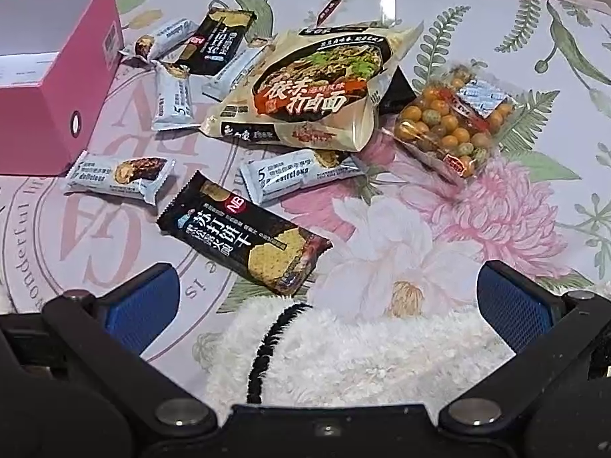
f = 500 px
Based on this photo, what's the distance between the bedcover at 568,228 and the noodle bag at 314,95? Roughly 9.9 inches in a straight line.
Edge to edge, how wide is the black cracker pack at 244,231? Approximately 2.2 inches.
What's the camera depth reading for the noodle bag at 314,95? Roughly 16.3 inches from the viewpoint.
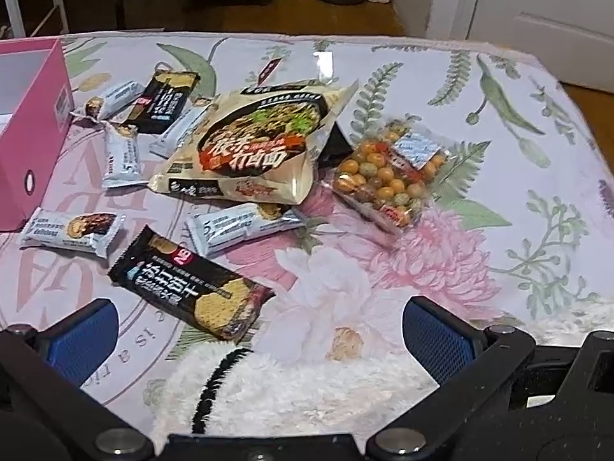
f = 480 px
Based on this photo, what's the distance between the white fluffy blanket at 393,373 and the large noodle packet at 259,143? Roughly 9.2 inches in a straight line.
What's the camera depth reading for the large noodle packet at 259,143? Roughly 16.6 inches from the viewpoint.
